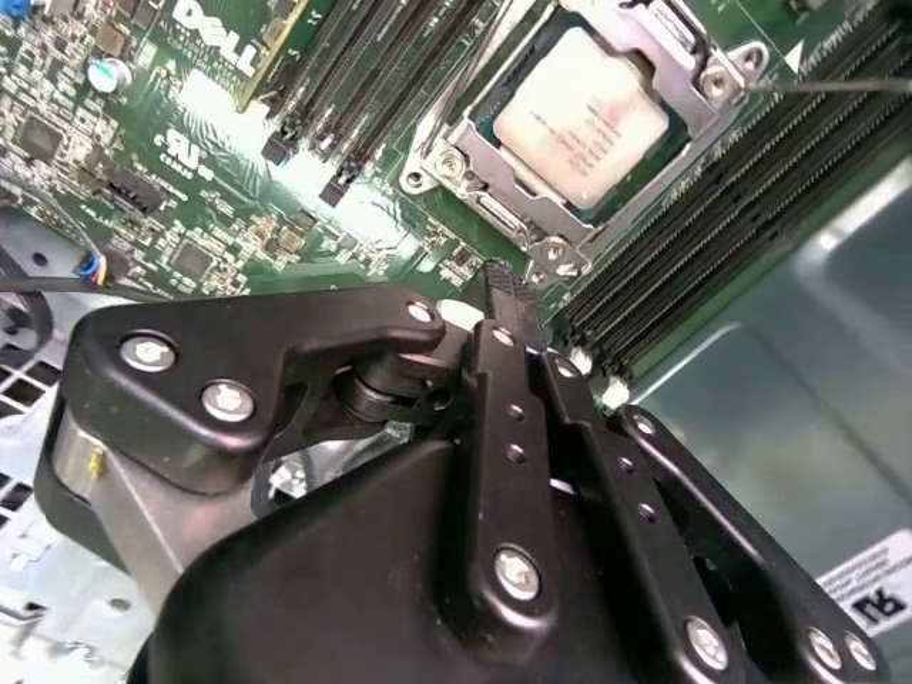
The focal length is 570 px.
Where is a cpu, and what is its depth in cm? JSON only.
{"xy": [592, 113], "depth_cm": 17.0}
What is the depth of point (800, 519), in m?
0.15
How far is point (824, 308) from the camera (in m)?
0.18
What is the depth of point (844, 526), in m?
0.14
